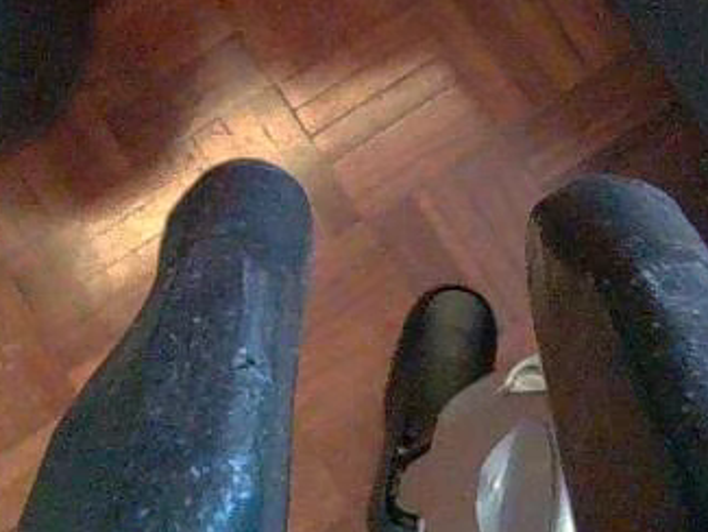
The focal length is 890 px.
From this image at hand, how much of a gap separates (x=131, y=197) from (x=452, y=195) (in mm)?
236

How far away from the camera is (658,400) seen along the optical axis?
68mm

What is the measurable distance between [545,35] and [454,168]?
12.0 centimetres

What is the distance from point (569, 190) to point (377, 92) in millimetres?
552

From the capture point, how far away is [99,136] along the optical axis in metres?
0.650

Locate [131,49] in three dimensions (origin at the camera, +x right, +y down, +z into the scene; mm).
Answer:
(-168, -163, 648)

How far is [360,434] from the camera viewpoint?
645 mm

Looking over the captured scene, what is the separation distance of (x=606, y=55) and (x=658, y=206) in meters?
0.581

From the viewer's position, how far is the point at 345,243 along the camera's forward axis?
2.106ft

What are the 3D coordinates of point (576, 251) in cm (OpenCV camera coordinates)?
(2.2, -0.2, 9.0)

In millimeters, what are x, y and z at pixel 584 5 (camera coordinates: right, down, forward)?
(170, -192, 631)

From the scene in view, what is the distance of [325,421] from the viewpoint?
0.645m

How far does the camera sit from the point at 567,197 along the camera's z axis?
0.326 ft

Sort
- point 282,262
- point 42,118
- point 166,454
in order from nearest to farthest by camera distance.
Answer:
1. point 166,454
2. point 282,262
3. point 42,118

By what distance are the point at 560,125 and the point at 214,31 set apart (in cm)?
26.6

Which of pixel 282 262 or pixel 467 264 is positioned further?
pixel 467 264

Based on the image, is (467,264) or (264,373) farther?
(467,264)

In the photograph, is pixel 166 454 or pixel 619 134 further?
pixel 619 134

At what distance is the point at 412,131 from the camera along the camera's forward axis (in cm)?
63.8

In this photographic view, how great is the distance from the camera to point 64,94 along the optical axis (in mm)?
633

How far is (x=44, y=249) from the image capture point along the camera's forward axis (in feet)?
2.144

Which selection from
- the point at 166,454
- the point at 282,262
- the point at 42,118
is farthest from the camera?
the point at 42,118

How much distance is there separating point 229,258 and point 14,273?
0.626 meters
